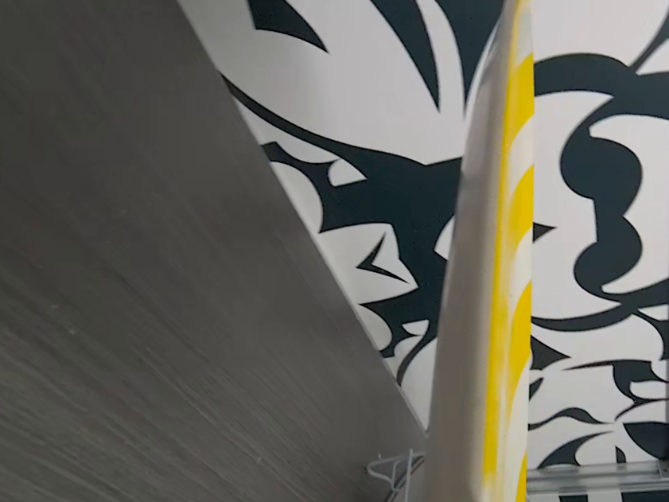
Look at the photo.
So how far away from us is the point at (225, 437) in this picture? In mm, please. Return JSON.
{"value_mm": 401}
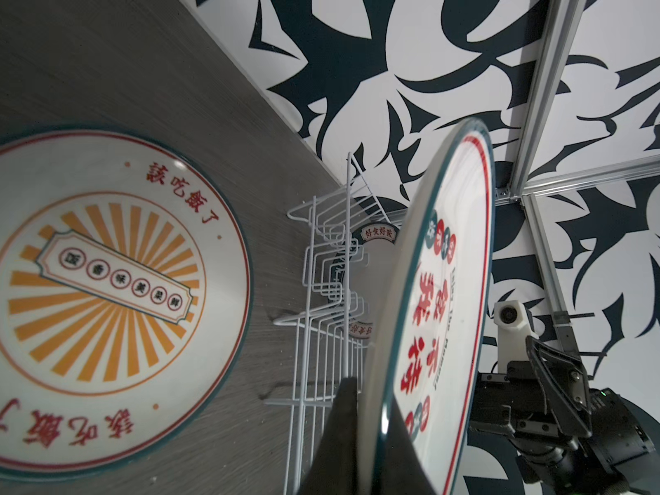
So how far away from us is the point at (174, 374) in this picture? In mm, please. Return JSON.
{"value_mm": 228}
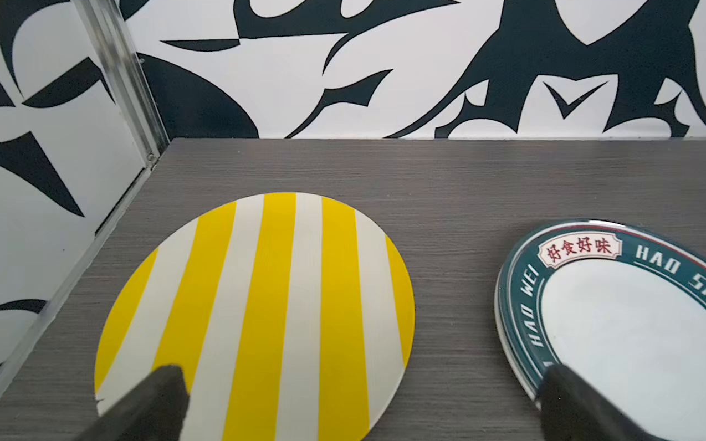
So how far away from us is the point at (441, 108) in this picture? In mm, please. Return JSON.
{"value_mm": 519}
